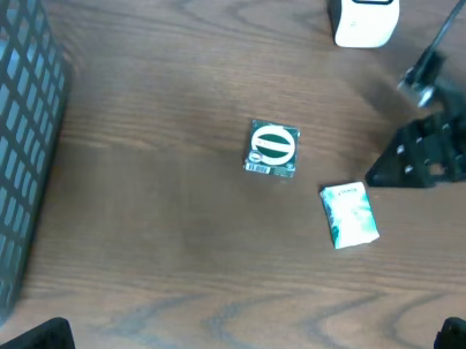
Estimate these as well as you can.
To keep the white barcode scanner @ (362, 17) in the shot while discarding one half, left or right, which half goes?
left
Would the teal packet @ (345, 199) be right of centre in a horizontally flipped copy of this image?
no
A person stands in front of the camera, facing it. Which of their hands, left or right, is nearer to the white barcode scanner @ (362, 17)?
left
